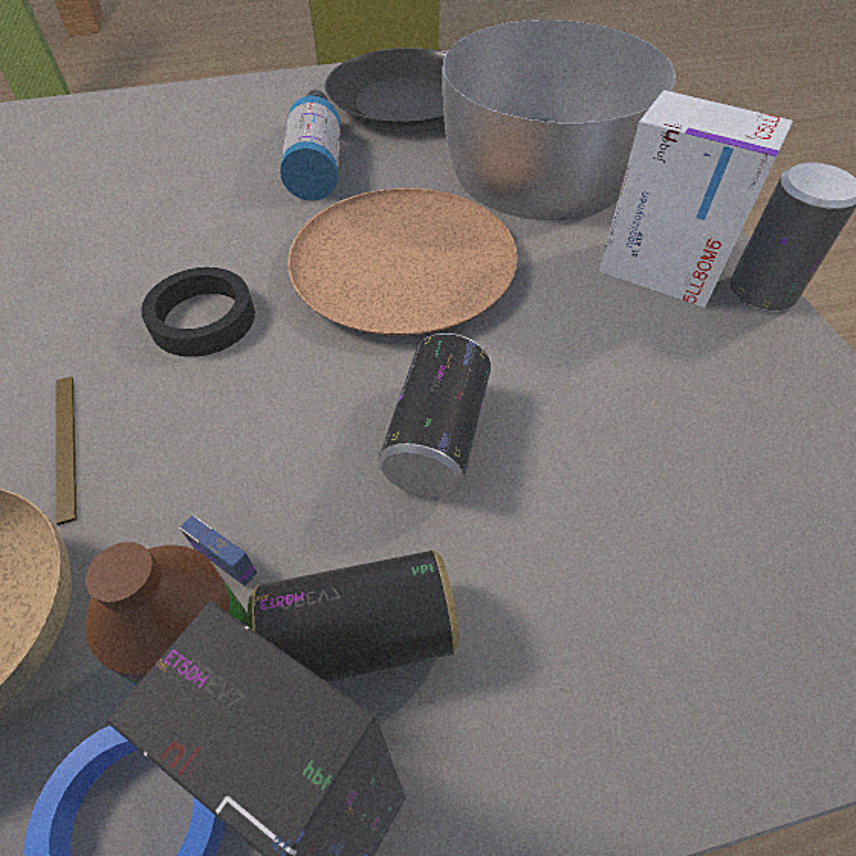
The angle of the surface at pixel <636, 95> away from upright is 6°.
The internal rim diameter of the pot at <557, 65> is 24.7 cm.
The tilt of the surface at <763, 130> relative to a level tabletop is 0°.
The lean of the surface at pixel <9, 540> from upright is 53°.
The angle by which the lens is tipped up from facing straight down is 37°.
